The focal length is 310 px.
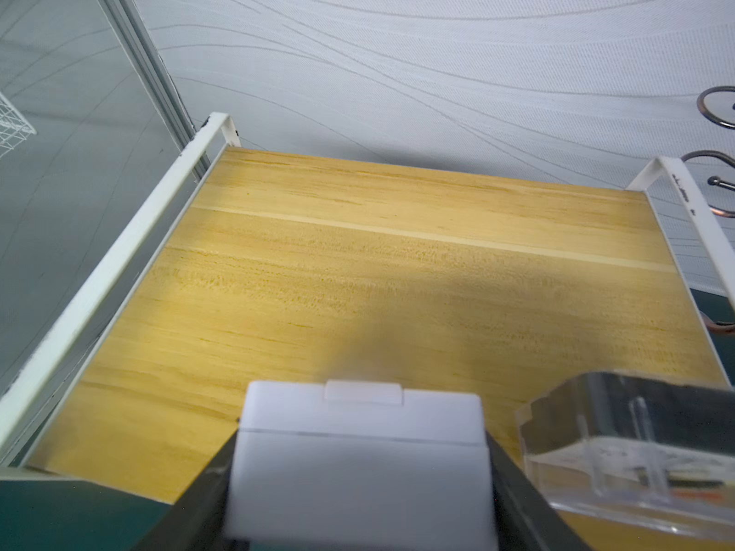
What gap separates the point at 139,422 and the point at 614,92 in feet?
1.75

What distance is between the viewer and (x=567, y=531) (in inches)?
2.76

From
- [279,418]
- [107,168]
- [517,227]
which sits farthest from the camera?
[107,168]

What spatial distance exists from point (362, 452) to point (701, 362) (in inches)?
6.80

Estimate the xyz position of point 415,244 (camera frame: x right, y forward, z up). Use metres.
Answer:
(0.027, 0.180, 0.017)

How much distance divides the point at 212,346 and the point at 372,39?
1.366ft

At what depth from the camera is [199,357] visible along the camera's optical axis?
14.1 centimetres

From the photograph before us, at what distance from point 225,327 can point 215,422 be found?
4.1 cm

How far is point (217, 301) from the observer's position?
15.6 cm

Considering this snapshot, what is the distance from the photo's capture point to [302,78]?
0.46 metres

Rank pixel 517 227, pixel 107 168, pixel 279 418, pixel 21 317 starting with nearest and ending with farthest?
pixel 279 418
pixel 517 227
pixel 21 317
pixel 107 168

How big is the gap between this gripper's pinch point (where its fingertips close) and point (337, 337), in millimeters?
60

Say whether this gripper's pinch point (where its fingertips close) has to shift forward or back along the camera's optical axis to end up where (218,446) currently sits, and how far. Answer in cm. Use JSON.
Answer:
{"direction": "forward", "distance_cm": 2.8}

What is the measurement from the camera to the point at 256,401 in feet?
0.25

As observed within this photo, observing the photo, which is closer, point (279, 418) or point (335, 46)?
point (279, 418)

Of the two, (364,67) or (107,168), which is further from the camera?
(107,168)

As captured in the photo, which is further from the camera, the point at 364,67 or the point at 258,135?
the point at 258,135

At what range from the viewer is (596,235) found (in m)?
0.19

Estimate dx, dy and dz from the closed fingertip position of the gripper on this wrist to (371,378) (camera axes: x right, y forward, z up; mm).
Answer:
(3, 46, 6)

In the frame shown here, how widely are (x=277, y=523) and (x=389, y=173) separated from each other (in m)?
0.19

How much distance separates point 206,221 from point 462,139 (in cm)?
41.4

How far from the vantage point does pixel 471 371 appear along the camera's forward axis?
0.474 ft

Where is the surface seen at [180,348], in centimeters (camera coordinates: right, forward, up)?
(-8.9, 14.2, -3.2)

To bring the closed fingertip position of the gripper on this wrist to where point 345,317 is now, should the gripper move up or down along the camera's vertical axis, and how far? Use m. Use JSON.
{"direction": "up", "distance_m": 0.030}

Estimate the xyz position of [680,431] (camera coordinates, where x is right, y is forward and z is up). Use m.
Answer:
(0.077, 0.082, -0.036)

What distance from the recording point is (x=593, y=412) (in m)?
0.09

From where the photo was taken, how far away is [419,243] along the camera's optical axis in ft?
0.59
